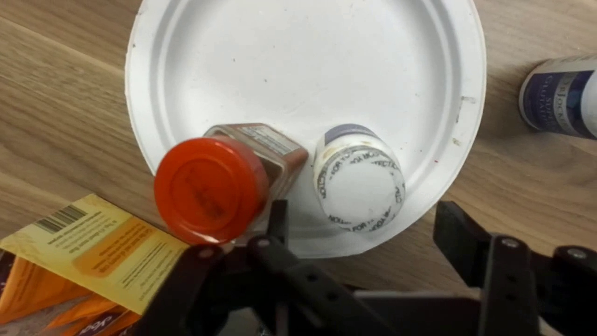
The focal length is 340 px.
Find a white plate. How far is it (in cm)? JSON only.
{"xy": [303, 66], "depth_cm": 22.4}
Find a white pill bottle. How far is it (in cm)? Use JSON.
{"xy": [558, 91], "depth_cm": 18.5}
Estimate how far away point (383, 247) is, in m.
0.253
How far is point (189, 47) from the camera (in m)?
0.221
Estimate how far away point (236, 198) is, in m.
0.130
